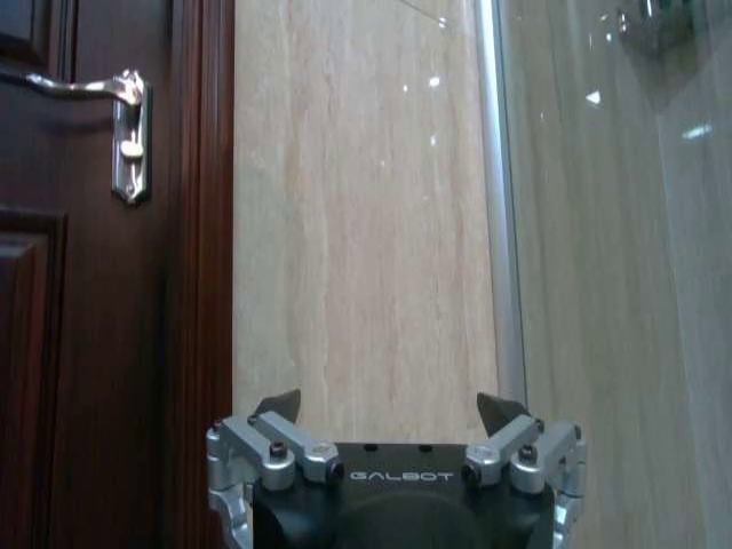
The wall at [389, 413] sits 55.6 cm from the camera.
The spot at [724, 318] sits 102.7 cm from the camera.
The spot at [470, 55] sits 73.5 cm from the camera.
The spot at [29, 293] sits 44.1 cm from the camera.
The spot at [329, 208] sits 54.2 cm from the camera.
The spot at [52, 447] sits 43.6 cm from the camera.
